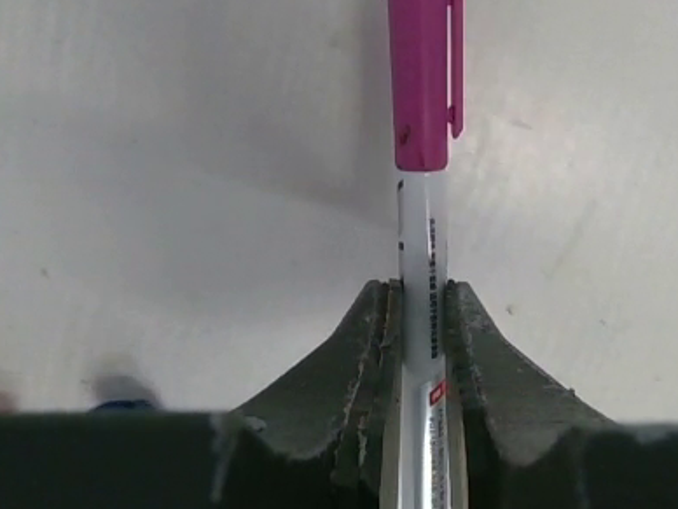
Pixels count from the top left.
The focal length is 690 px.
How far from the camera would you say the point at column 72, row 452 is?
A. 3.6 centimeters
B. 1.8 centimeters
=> A. 3.6 centimeters
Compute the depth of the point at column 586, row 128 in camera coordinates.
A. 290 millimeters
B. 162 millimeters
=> B. 162 millimeters
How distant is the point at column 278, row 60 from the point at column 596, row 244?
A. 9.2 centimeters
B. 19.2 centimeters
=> A. 9.2 centimeters
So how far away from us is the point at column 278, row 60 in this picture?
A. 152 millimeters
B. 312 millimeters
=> A. 152 millimeters
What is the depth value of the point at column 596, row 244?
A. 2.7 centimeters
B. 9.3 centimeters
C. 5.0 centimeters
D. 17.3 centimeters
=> D. 17.3 centimeters
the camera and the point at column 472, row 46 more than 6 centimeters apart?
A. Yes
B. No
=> A. Yes
